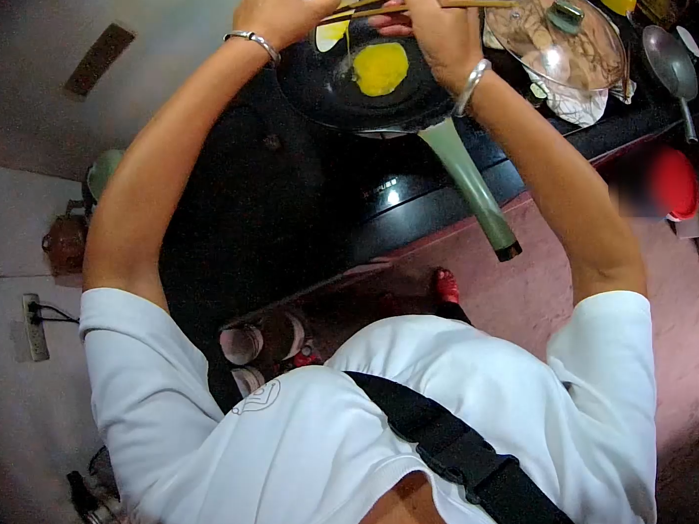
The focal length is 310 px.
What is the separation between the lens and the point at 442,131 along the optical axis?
13.55 inches

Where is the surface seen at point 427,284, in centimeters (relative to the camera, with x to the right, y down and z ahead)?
(32.7, 9.4, 124.9)

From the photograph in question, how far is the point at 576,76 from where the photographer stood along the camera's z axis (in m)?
0.38

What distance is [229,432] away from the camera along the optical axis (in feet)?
0.58

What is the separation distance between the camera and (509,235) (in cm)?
30.8

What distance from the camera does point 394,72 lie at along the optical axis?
0.45m

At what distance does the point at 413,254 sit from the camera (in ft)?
4.04

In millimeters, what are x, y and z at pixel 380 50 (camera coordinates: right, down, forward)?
(46, -374, 443)

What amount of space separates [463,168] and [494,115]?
5.32 inches

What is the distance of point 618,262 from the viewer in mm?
178

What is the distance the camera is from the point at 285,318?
1.05 metres

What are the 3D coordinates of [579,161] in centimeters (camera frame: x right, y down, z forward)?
(17.8, -7.9, 17.9)

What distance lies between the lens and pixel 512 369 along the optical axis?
187mm
